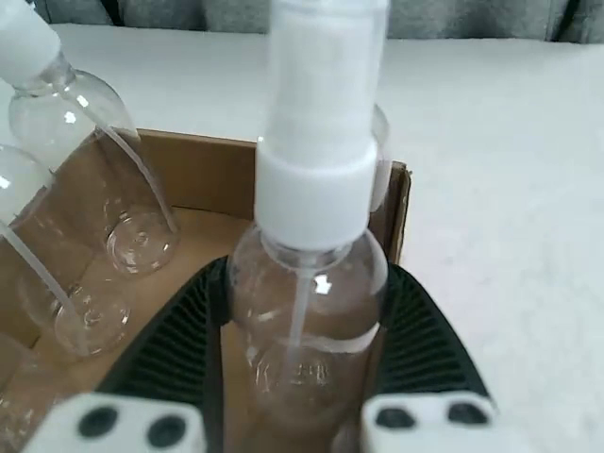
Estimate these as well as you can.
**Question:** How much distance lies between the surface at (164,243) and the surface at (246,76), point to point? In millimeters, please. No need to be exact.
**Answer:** 198 mm

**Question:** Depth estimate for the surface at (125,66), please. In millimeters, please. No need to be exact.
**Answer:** 399 mm

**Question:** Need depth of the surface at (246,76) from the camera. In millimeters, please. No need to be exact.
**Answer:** 373 mm

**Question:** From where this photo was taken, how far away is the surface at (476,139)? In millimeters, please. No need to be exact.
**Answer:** 294 mm

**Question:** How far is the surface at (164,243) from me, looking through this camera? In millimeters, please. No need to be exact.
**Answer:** 236 mm

